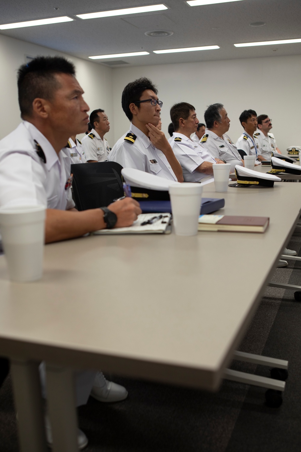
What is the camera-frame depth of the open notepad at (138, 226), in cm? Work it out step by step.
Edges: (94, 232), (170, 231)
Physical size across the view ≈ 23.0 cm
Size in pixels = √((170 − 94)² + (232 − 231)²) = 76 px
Focal length ≈ 380 px
Distance from the camera = focal length × physical size / size in pixels = 380 × 23.0 / 76 = 115.0 cm
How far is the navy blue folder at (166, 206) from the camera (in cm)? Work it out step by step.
Edges: (140, 206), (224, 206)
Physical size across the view ≈ 29.7 cm
Size in pixels = 224 − 140 = 84 px
Distance from the camera = focal length × physical size / size in pixels = 380 × 29.7 / 84 = 134.4 cm
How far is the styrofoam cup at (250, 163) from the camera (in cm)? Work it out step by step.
Edges: (252, 155), (252, 170)
Physical size across the view ≈ 13.4 cm
Size in pixels = 170 − 155 = 15 px
Distance from the camera = focal length × physical size / size in pixels = 380 × 13.4 / 15 = 339.5 cm
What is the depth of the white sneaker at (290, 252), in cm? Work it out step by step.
Edges: (283, 251), (296, 255)
Physical size across the view ≈ 11.1 cm
Size in pixels = √((296 − 283)² + (255 − 251)²) = 14 px
Distance from the camera = focal length × physical size / size in pixels = 380 × 11.1 / 14 = 301.3 cm
